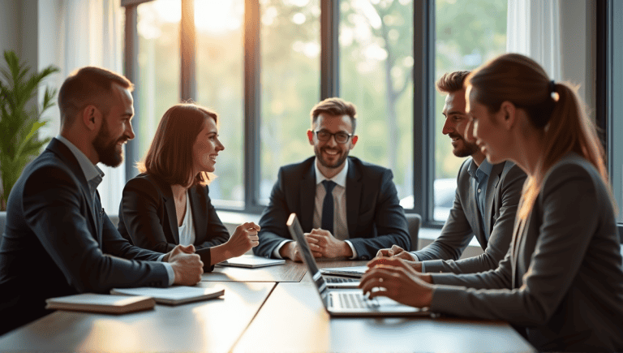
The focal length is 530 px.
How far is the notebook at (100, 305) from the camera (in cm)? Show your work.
Edges: (45, 301), (154, 306)
Real size: about 29.0 cm
Size in the image = sqrt((154 - 45)^2 + (306 - 301)^2) = 109 px
Distance from the camera = focal length * real size / size in the image = 530 * 29.0 / 109 = 141.0 cm
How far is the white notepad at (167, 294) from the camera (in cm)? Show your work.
Edges: (110, 293), (224, 293)
Real size: about 34.0 cm
Size in the image = 224 - 110 = 114 px
Distance from the camera = focal length * real size / size in the image = 530 * 34.0 / 114 = 158.1 cm
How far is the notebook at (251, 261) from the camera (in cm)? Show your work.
Edges: (218, 263), (285, 263)
Real size: about 29.5 cm
Size in the image = 285 - 218 = 67 px
Distance from the camera = focal length * real size / size in the image = 530 * 29.5 / 67 = 233.4 cm
